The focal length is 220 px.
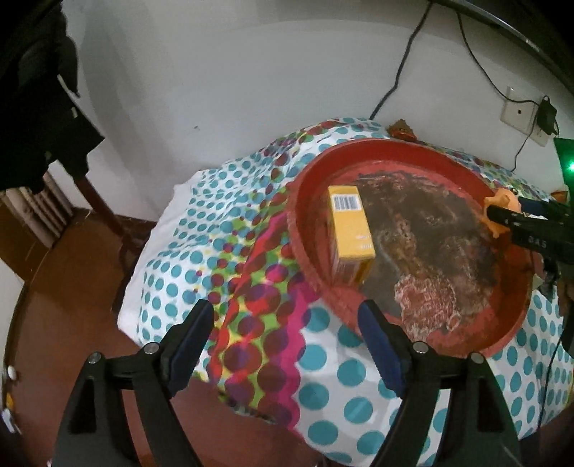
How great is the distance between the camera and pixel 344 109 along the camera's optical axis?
382 mm

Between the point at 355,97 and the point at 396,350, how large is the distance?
17.58 inches

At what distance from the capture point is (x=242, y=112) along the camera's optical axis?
449 mm

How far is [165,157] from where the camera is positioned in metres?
0.64

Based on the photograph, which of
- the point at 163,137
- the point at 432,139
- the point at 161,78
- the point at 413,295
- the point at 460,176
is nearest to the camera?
the point at 413,295

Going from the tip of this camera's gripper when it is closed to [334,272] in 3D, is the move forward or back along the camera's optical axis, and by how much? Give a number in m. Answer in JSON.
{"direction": "forward", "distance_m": 0.061}

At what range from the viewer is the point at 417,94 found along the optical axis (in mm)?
296

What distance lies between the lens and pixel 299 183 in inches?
9.53

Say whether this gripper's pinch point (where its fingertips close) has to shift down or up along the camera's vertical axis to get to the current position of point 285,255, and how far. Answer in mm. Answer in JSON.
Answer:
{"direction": "up", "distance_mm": 23}

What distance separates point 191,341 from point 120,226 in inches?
38.26

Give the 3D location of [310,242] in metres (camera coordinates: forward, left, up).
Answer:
(0.235, -0.026, 0.002)

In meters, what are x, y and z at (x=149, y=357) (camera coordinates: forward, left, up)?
(0.062, 0.051, -0.042)

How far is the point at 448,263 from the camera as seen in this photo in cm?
20.3

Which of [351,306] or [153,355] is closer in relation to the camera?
[153,355]

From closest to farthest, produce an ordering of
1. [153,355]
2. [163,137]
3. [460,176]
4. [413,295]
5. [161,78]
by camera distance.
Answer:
[153,355] < [413,295] < [460,176] < [161,78] < [163,137]

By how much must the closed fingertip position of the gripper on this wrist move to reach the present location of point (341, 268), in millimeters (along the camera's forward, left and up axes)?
(47, -46, 14)

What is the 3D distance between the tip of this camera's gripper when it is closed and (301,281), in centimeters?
8.3

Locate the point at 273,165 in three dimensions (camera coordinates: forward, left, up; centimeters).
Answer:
(39.5, 2.3, 14.7)

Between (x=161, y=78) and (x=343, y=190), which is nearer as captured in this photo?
(x=343, y=190)

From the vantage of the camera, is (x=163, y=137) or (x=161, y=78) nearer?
(x=161, y=78)

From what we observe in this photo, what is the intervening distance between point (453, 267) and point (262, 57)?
487 mm

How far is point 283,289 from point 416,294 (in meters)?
0.13

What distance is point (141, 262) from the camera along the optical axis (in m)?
0.42

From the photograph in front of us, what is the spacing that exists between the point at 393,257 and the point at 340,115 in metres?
0.33

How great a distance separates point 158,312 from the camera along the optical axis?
32.6cm

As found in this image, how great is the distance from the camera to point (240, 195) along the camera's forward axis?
1.449 ft

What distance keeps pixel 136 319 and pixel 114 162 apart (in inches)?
31.42
